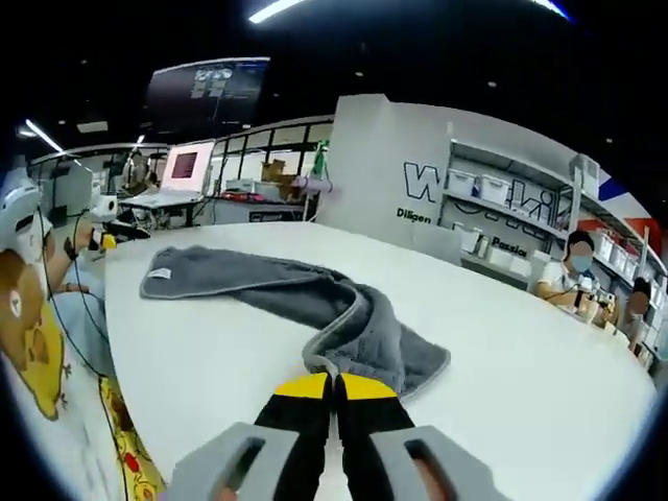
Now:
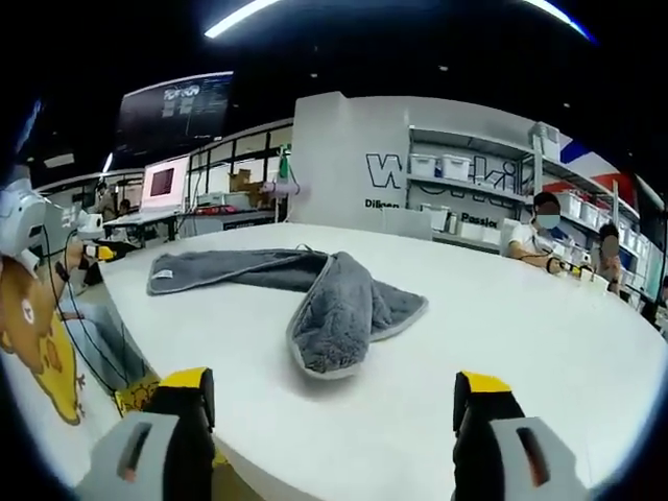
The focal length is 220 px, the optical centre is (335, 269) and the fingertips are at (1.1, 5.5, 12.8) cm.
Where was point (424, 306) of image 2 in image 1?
[445, 364]
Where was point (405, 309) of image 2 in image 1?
[423, 367]
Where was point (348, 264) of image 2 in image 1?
[378, 307]
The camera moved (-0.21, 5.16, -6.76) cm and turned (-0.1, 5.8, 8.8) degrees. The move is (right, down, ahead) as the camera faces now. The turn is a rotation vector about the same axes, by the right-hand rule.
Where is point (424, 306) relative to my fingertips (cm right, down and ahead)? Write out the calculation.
Same point in image 1: (445, 364)
Lens distortion: too large to triangulate
Estimated depth: about 34.3 cm
Right of the camera: about 14.8 cm
Down from the camera: about 6.2 cm
From the fingertips = (right, down, depth) - fingertips = (14.8, 6.2, 34.3) - (1.1, 5.5, 12.8) = (13.7, 0.7, 21.5) cm
Between the fingers? no
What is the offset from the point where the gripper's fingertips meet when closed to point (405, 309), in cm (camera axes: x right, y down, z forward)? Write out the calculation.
Same point in image 1: (423, 367)
Lens distortion: too large to triangulate
Estimated depth: about 33.1 cm
Right of the camera: about 11.0 cm
Down from the camera: about 6.3 cm
From the fingertips = (right, down, depth) - fingertips = (11.0, 6.3, 33.1) - (1.1, 5.5, 12.8) = (9.9, 0.8, 20.3) cm
Between the fingers? no
